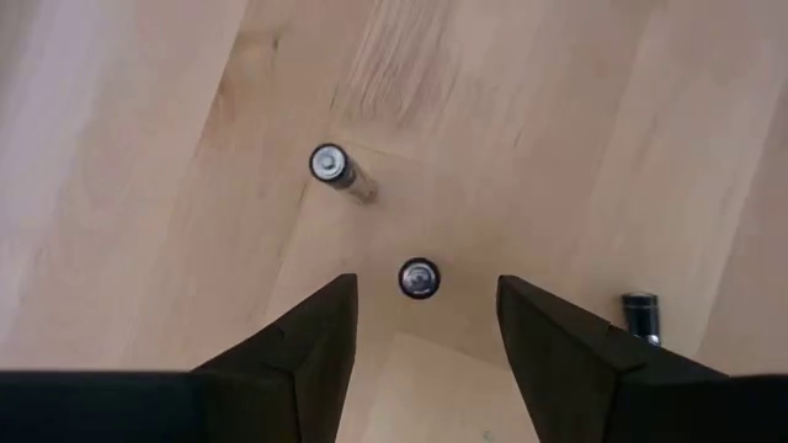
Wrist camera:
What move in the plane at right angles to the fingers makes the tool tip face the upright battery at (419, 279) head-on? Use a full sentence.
To center the upright battery at (419, 279) on the tool axis, the gripper moves 0.5 centimeters left and 1.1 centimeters up.
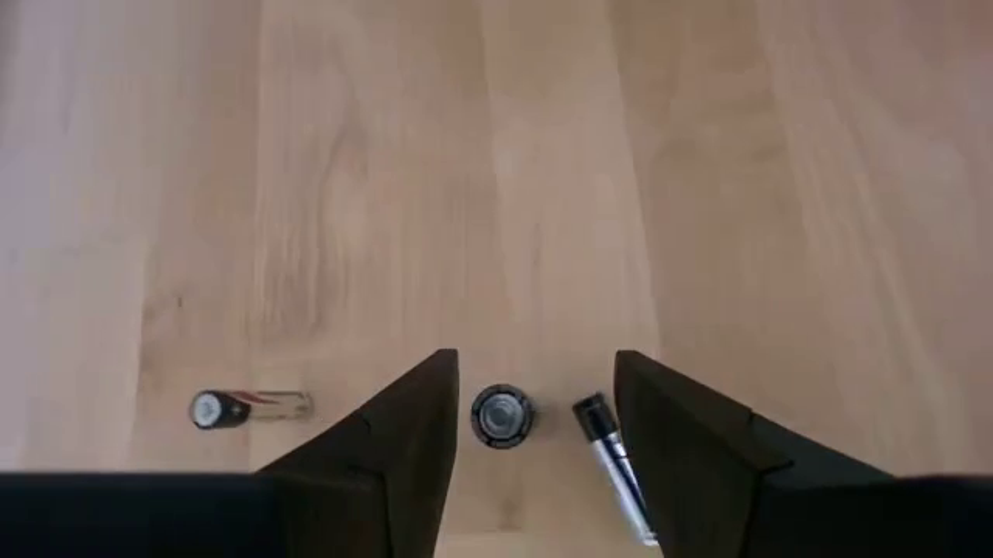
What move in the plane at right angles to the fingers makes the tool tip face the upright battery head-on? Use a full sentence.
To center the upright battery on the tool axis, the gripper moves 0.9 centimeters left and 0.9 centimeters down.
